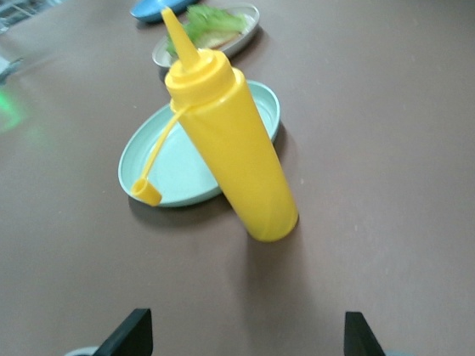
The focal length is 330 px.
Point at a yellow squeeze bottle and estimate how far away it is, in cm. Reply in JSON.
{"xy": [221, 121], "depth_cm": 18.5}
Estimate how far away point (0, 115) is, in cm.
70.3
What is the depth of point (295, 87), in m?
0.42
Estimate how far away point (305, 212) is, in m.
0.28
